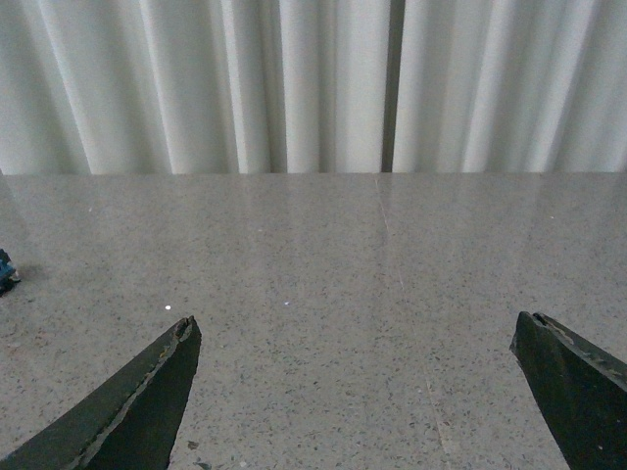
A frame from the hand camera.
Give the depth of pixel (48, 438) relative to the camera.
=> 0.061 meters, roughly.
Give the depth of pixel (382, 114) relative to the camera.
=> 0.627 meters, roughly.
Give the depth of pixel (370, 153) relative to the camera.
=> 0.659 meters, roughly.
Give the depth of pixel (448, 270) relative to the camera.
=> 0.404 meters, roughly.
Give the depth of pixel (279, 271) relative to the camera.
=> 0.406 meters, roughly.
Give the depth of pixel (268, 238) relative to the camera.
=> 0.468 meters, roughly.
